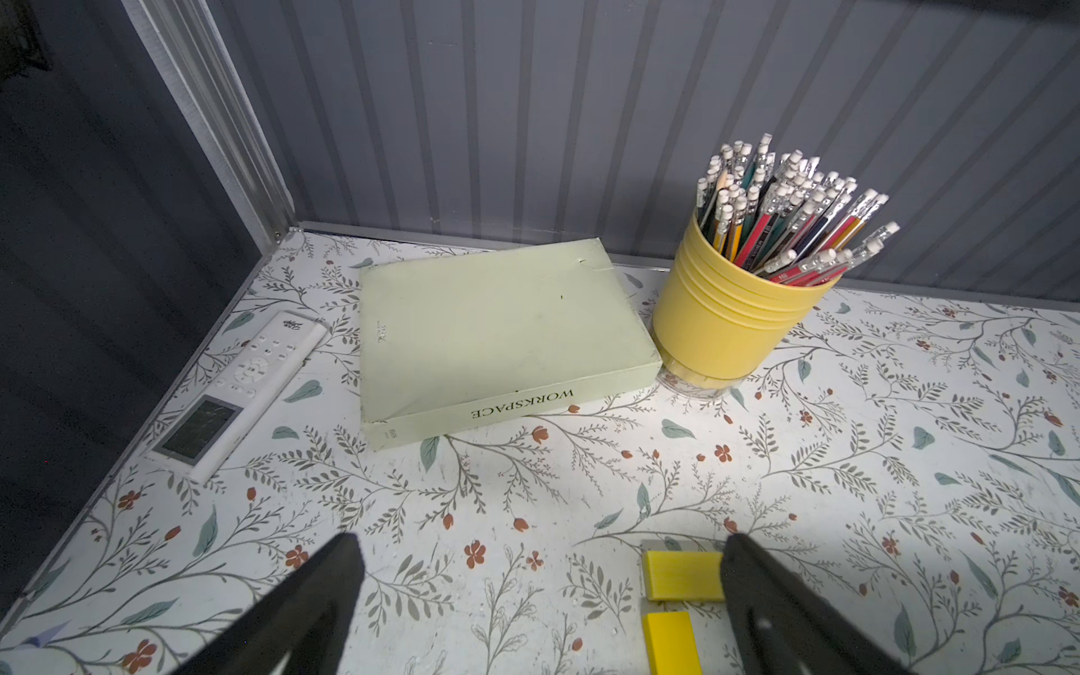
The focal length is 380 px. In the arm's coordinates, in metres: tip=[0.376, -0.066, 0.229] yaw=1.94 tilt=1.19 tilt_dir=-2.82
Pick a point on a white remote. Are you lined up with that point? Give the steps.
White remote: pixel (223, 413)
Going straight down, the gripper lands at: (504, 637)
Error right in the picture ≈ -0.244 m
Error up in the picture ≈ 0.138 m
Picture right, in the arm's axes = (cos(yaw), sin(yaw)) = (cos(1.94), sin(1.94)) = (-0.361, 0.933)
Picture up, in the arm's axes = (-sin(yaw), cos(yaw)) = (-0.933, -0.361)
Move = error right × picture right + error up × picture up = -0.244 × (-0.361, 0.933) + 0.138 × (-0.933, -0.361) = (-0.041, -0.277) m
New position = tip + move = (0.376, -0.066) + (-0.041, -0.277) = (0.335, -0.343) m
Distance to move = √((-0.041)² + (-0.277)²) = 0.280 m
Lined up (within 0.02 m)? 0.280 ≥ 0.02, so no
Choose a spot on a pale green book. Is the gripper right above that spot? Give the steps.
Pale green book: pixel (496, 336)
Going straight down, the gripper lands at: (504, 637)
Error right in the picture ≈ -0.022 m
Error up in the picture ≈ 0.212 m
Picture right, in the arm's axes = (cos(yaw), sin(yaw)) = (cos(1.94), sin(1.94)) = (-0.361, 0.933)
Picture up, in the arm's axes = (-sin(yaw), cos(yaw)) = (-0.933, -0.361)
Move = error right × picture right + error up × picture up = -0.022 × (-0.361, 0.933) + 0.212 × (-0.933, -0.361) = (-0.190, -0.097) m
New position = tip + move = (0.376, -0.066) + (-0.190, -0.097) = (0.186, -0.163) m
Distance to move = √((-0.190)² + (-0.097)²) = 0.213 m
Lined up (within 0.02 m)? 0.213 ≥ 0.02, so no
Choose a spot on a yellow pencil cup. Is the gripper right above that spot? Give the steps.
Yellow pencil cup: pixel (725, 315)
Going straight down, the gripper lands at: (504, 637)
Error right in the picture ≈ 0.157 m
Error up in the picture ≈ 0.182 m
Picture right, in the arm's axes = (cos(yaw), sin(yaw)) = (cos(1.94), sin(1.94)) = (-0.361, 0.933)
Picture up, in the arm's axes = (-sin(yaw), cos(yaw)) = (-0.933, -0.361)
Move = error right × picture right + error up × picture up = 0.157 × (-0.361, 0.933) + 0.182 × (-0.933, -0.361) = (-0.226, 0.081) m
New position = tip + move = (0.376, -0.066) + (-0.226, 0.081) = (0.150, 0.015) m
Distance to move = √((-0.226)² + 0.081²) = 0.240 m
Lined up (within 0.02 m)? 0.240 ≥ 0.02, so no
